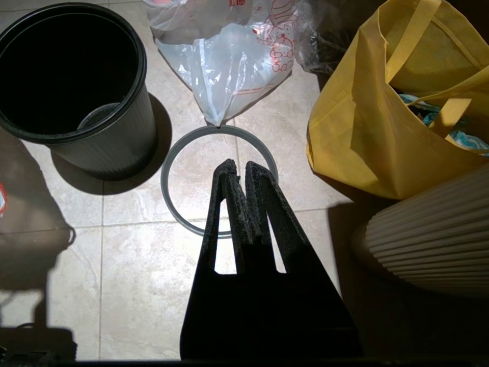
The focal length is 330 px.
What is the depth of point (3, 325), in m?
0.630
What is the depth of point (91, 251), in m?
0.671
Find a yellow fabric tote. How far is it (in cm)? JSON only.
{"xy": [375, 127], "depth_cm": 51.6}
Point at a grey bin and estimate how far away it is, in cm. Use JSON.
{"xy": [114, 137], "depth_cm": 58.2}
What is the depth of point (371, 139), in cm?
54.2
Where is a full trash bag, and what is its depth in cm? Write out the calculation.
Location: (227, 55)
Edges: (167, 63), (293, 63)
Size in the image = 293 - 167 = 126 px
Physical size ≈ 29.6 cm
Depth = focal length * physical size / size in the image = 330 * 29.6 / 126 = 77.5 cm
